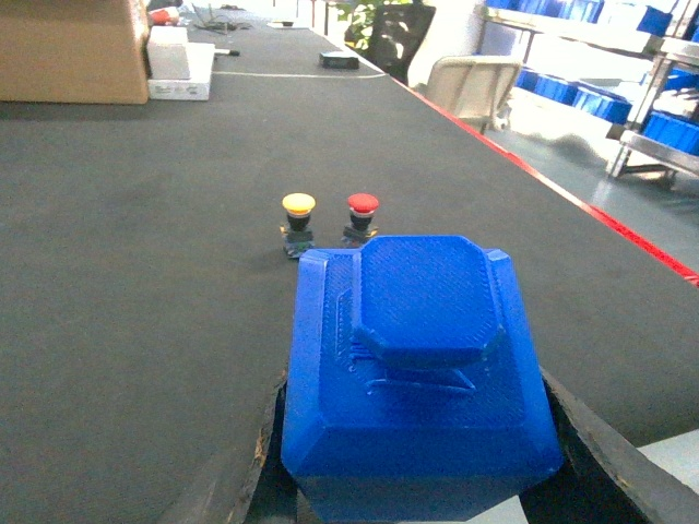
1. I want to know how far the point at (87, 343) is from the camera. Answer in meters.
It's about 0.430 m away.
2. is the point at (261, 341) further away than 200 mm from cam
yep
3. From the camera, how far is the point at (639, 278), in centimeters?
61.7 cm from the camera.
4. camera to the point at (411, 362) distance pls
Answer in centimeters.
6.4 cm.
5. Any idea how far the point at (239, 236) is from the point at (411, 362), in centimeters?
approx 57.6 cm
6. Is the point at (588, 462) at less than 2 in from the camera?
nope
